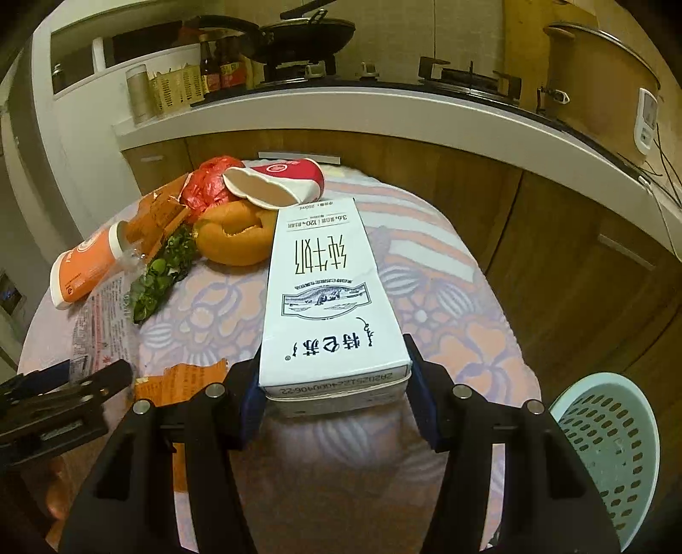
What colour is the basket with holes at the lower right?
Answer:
Pale green
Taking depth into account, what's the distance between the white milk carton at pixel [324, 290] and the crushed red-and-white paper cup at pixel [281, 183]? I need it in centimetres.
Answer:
11.4
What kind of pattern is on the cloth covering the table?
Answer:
Flowers and stripes
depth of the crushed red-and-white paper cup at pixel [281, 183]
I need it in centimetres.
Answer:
19.0
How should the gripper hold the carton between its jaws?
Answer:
Grip its sides gently but firmly so that it doesn't slip or get crushed.
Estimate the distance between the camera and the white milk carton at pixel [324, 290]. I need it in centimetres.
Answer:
11.5
